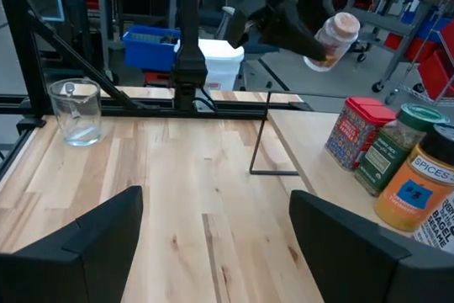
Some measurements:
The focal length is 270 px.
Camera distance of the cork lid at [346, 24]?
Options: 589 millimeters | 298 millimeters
298 millimeters
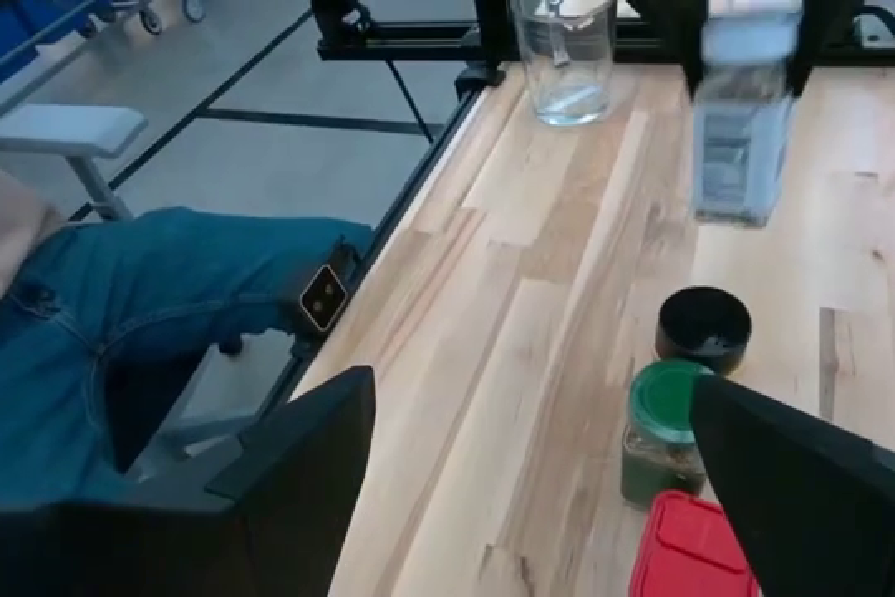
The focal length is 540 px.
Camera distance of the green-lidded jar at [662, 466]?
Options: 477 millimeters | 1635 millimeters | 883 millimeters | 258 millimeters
258 millimeters
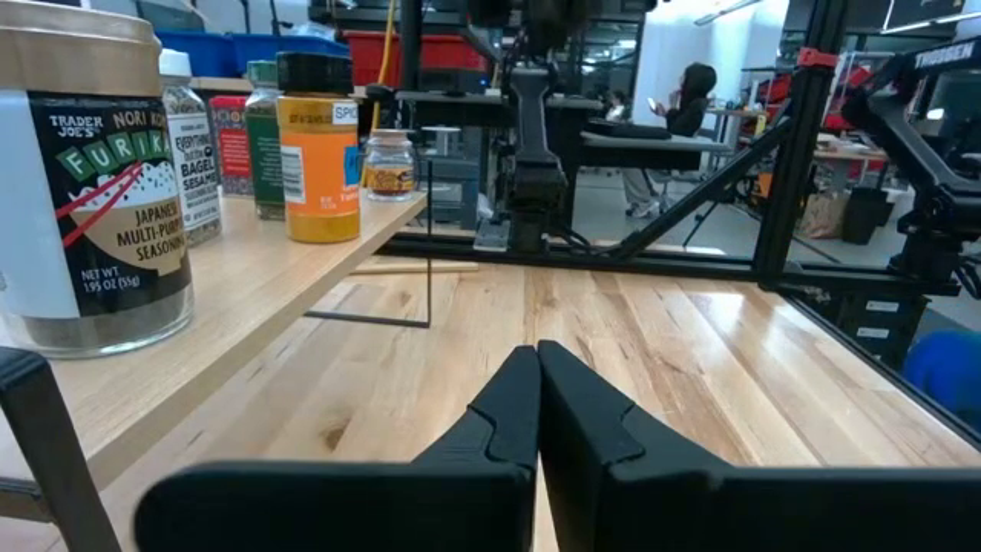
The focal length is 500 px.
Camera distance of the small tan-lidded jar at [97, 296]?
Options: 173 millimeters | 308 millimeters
173 millimeters
